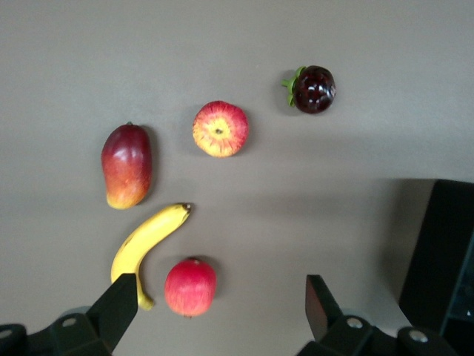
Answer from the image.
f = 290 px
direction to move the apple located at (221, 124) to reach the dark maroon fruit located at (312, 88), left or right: right
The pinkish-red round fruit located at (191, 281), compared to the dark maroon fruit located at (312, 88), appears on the left side in the image.
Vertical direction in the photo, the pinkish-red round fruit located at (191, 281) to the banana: up.
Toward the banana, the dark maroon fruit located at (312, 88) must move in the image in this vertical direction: down.
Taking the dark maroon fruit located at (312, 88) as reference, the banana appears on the left side in the photo.
